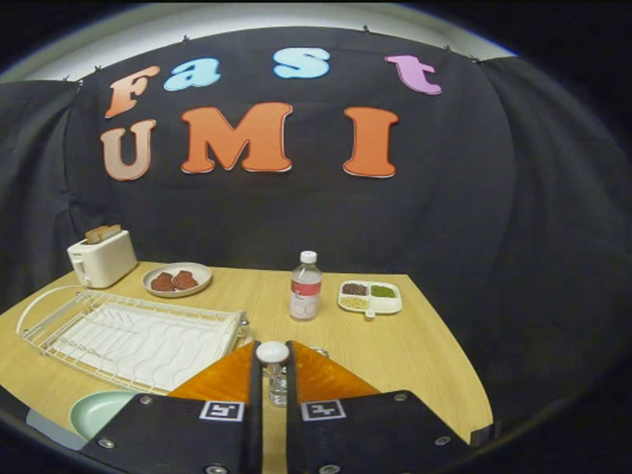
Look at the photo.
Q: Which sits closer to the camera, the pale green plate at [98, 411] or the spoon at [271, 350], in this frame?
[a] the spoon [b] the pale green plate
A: [a] the spoon
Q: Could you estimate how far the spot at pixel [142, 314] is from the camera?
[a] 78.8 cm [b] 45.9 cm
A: [b] 45.9 cm
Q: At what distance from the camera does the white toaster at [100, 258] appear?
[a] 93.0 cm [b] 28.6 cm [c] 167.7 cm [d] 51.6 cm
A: [d] 51.6 cm
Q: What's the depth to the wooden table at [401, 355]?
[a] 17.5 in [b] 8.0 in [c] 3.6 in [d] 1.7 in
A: [a] 17.5 in
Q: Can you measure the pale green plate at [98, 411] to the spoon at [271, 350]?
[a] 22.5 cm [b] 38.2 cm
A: [b] 38.2 cm
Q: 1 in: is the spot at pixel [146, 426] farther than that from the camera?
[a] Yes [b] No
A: [a] Yes
